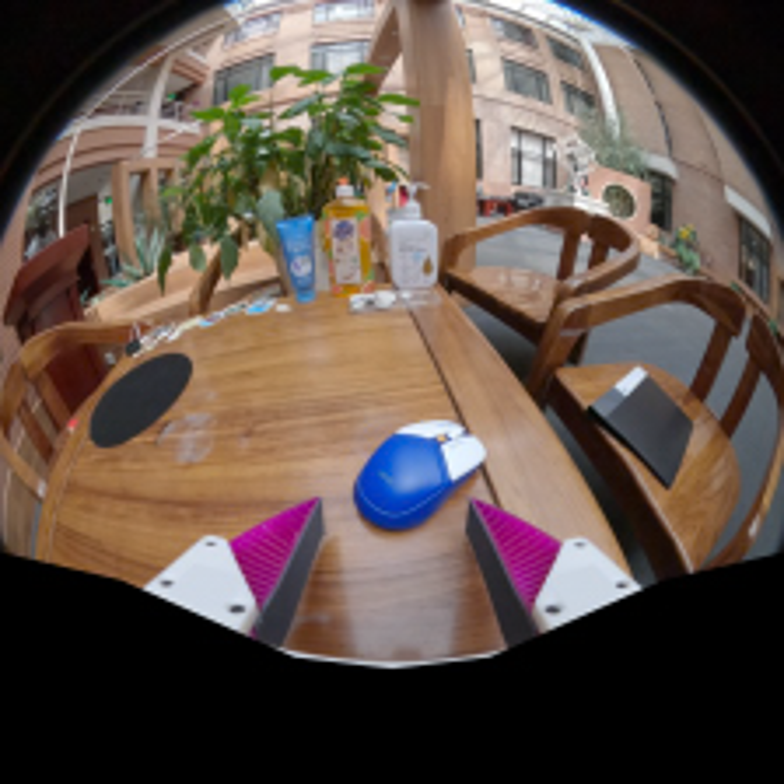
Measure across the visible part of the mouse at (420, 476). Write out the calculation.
True size ≈ 5.8 cm
Opposite edges: (385, 441), (444, 500)
Size in pixels = √((444 − 385)² + (500 − 441)²) = 83 px
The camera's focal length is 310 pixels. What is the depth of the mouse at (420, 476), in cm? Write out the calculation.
Distance = focal length × true size ÷ size in pixels = 310 × 5.8 ÷ 83 = 21.7 cm
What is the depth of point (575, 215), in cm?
98.2
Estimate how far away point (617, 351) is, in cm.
144.5
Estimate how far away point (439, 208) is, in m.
1.382
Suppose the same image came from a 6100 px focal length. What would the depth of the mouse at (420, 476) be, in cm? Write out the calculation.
Distance = focal length × true size ÷ size in pixels = 6100 × 5.8 ÷ 83 = 426.3 cm
